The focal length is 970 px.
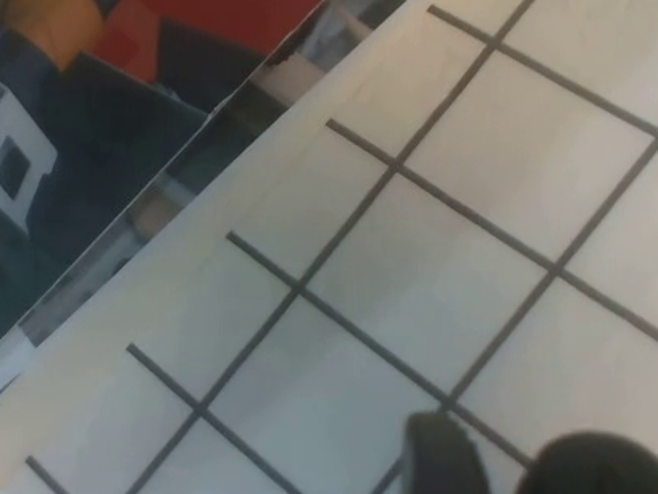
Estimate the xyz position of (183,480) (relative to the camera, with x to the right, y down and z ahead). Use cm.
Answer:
(-3.6, 5.8, 23.8)

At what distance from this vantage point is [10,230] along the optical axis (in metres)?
0.229

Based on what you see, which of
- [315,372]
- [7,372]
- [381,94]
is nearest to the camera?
[7,372]

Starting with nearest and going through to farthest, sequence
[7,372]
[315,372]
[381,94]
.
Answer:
[7,372], [315,372], [381,94]

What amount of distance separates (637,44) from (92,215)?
0.454 feet

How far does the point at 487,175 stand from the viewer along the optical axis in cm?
24.6

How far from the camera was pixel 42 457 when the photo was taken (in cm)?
24.9

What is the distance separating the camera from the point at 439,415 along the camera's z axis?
230mm

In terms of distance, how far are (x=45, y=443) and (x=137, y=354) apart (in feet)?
0.111

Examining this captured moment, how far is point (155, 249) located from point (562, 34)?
11.6cm

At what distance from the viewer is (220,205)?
0.242m

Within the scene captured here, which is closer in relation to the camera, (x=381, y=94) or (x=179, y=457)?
(x=179, y=457)

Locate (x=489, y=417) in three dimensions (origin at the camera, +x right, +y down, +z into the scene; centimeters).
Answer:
(3.7, 3.9, 22.7)

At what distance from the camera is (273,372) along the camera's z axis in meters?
0.242

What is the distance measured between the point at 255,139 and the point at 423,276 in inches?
2.16

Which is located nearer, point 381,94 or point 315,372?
point 315,372

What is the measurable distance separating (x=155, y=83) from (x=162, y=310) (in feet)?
0.197

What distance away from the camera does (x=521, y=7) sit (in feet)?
0.851

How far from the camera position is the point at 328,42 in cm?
22.4

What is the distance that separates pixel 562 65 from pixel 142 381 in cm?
13.3

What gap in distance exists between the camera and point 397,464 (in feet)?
0.747

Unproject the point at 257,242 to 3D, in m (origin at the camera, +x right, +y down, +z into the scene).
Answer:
(-0.019, -0.001, 0.255)

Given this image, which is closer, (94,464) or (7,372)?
(7,372)
